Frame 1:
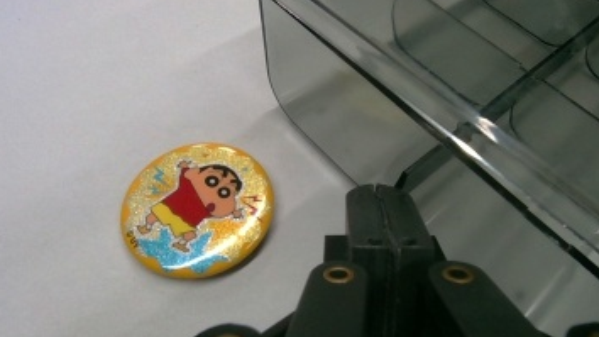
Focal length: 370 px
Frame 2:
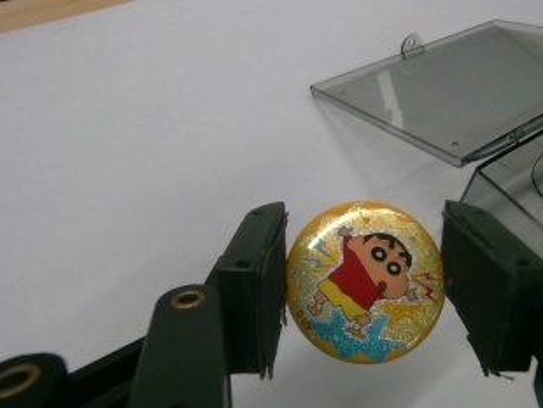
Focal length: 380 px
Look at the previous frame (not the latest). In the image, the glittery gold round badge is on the left.
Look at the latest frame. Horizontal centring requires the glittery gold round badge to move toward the left.
